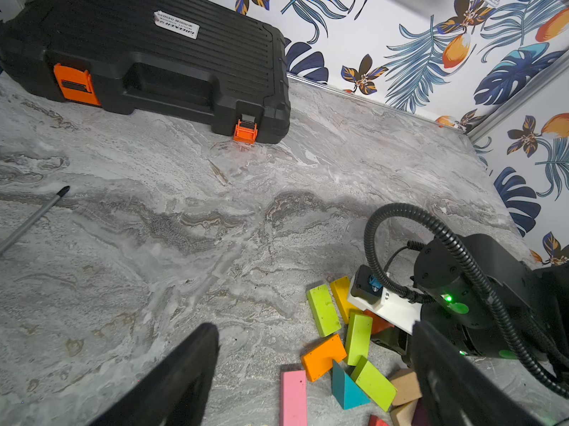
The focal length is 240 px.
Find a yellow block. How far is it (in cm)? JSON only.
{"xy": [341, 284], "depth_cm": 37.4}
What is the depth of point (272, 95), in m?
0.413
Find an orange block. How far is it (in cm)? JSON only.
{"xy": [318, 360], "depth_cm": 30.9}
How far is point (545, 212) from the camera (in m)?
0.686
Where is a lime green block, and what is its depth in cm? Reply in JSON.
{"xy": [372, 382], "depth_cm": 31.9}
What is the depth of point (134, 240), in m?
0.300
